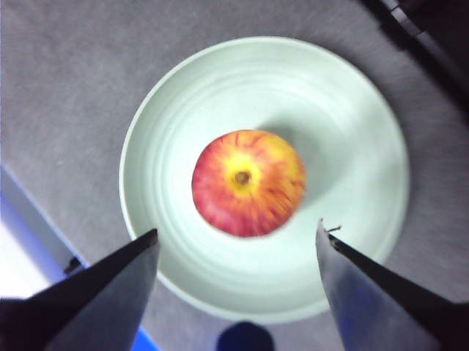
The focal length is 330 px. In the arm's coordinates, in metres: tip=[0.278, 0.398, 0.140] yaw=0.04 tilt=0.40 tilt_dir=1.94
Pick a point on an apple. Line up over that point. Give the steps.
Apple: pixel (248, 177)
Spot straight below the gripper: (251, 221)
Gap right in the image ≈ -0.003 m
Gap up in the image ≈ 0.025 m
Image right, in the arm's axes = (cos(yaw), sin(yaw)) = (cos(0.04), sin(0.04)) = (0.999, 0.040)
Image up, in the arm's axes = (-sin(yaw), cos(yaw)) = (-0.040, 0.999)
Move = gap right × image right + gap up × image up = -0.003 × (0.999, 0.040) + 0.025 × (-0.040, 0.999) = (-0.004, 0.025) m
New position = tip + move = (0.278, 0.398) + (-0.004, 0.025) = (0.274, 0.423) m
Length of the move = √((-0.004)² + 0.025²) = 0.025 m
Already lined up (within 0.02 m)? 0.025 ≥ 0.02, so no
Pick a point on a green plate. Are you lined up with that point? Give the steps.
Green plate: pixel (286, 87)
Spot straight below the gripper: (251, 221)
Gap right in the image ≈ 0.018 m
Gap up in the image ≈ 0.090 m
Image right, in the arm's axes = (cos(yaw), sin(yaw)) = (cos(0.04), sin(0.04)) = (0.999, 0.040)
Image up, in the arm's axes = (-sin(yaw), cos(yaw)) = (-0.040, 0.999)
Move = gap right × image right + gap up × image up = 0.018 × (0.999, 0.040) + 0.090 × (-0.040, 0.999) = (0.014, 0.091) m
New position = tip + move = (0.278, 0.398) + (0.014, 0.091) = (0.292, 0.489) m
Length of the move = √(0.014² + 0.091²) = 0.092 m
Lined up (within 0.02 m)? 0.092 ≥ 0.02, so no
